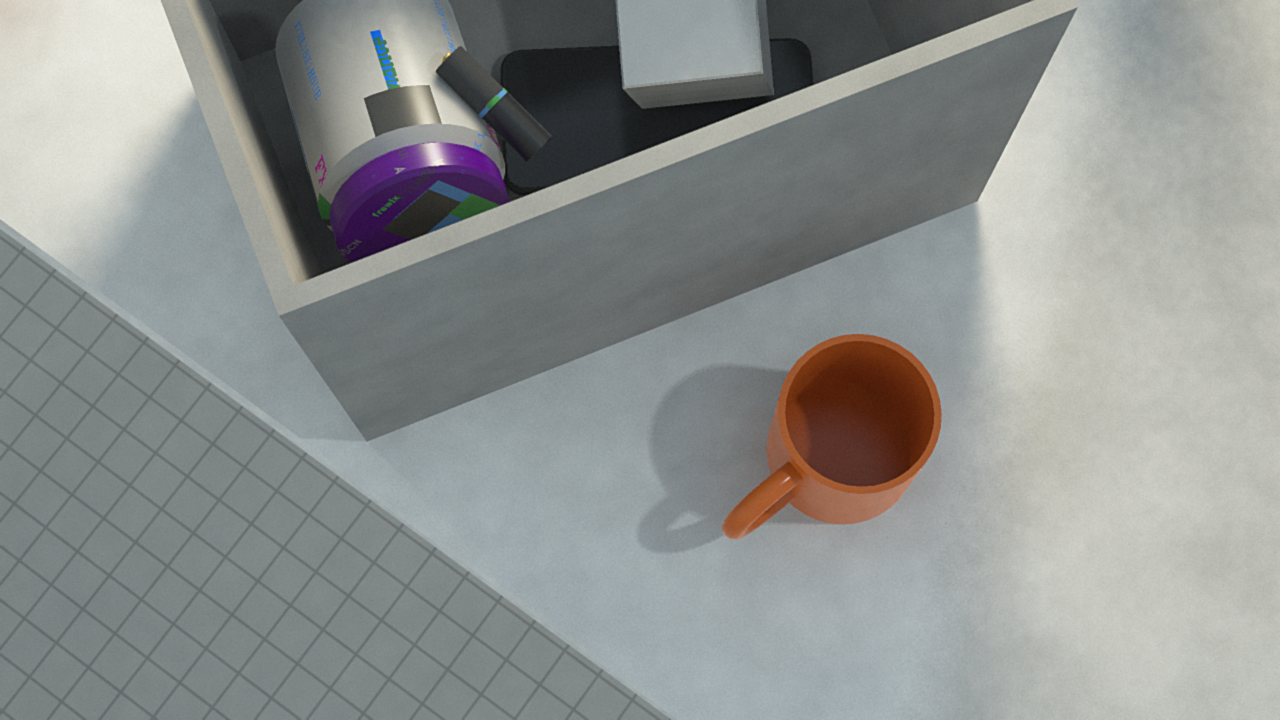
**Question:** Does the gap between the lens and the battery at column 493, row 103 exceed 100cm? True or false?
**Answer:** False.

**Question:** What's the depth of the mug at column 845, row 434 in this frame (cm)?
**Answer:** Around 89.0cm.

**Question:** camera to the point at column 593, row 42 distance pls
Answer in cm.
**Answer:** Around 93.6cm.

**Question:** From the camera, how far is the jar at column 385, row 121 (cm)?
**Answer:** Around 75.7cm.

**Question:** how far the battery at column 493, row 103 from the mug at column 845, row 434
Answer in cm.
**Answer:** Around 23.2cm.

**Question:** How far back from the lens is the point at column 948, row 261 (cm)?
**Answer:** Around 91.3cm.

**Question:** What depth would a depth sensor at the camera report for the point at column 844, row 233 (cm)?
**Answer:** Around 87.9cm.

